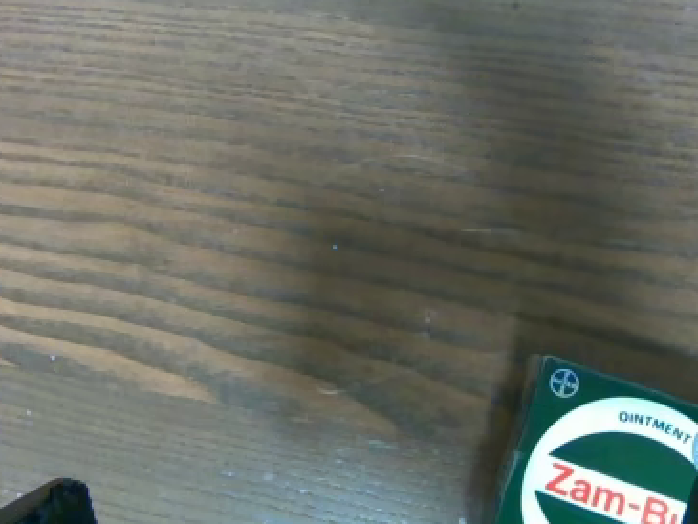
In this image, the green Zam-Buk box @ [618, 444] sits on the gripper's right.
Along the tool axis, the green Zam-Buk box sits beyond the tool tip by 0.057 m.
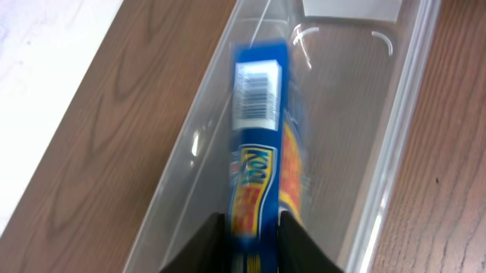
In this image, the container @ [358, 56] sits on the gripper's right.
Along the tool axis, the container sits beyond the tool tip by 0.189 m.
